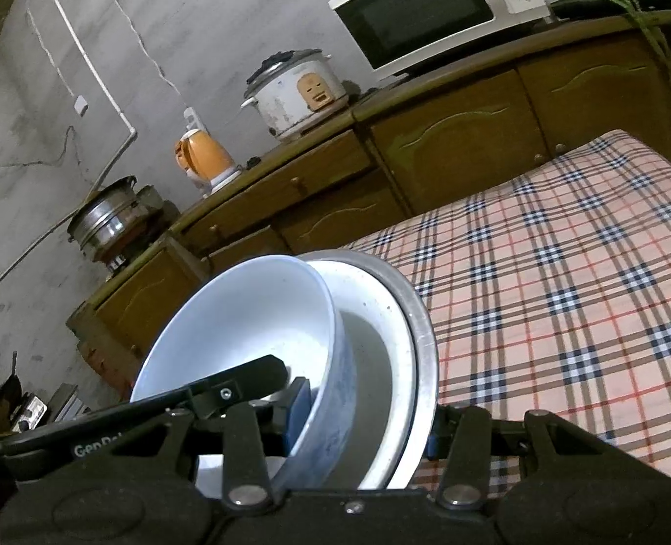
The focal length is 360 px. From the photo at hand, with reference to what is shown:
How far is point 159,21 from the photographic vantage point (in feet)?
3.971

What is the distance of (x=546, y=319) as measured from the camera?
370mm

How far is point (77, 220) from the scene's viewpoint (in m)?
1.107

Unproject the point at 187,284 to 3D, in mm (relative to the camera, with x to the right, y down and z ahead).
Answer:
(-548, 39, 1281)

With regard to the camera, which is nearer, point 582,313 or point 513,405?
point 513,405

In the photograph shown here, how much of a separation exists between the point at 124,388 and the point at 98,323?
0.742 m

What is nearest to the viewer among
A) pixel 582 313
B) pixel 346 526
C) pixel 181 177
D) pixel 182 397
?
pixel 346 526

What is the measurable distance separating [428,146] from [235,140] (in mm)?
996

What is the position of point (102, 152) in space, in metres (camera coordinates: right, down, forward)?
(-1.358, -0.722, 1.738)

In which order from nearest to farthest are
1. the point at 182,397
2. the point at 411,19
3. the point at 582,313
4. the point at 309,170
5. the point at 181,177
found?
the point at 182,397
the point at 582,313
the point at 411,19
the point at 309,170
the point at 181,177

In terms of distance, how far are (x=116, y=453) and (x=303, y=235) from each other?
1025mm

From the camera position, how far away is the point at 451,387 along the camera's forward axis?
37.7 centimetres

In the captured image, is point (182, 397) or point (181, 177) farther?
point (181, 177)

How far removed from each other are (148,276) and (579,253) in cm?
129.4

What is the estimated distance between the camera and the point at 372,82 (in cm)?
119.4

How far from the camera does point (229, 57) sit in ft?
4.153

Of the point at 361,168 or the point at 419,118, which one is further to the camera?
the point at 361,168

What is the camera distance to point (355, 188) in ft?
3.068

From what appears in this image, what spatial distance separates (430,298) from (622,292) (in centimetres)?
27.7

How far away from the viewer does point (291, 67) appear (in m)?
0.939

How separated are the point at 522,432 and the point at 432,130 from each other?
2.654 ft

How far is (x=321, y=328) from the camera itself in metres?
0.157

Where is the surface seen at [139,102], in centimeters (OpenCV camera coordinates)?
(-97.9, -86.1, 149.2)
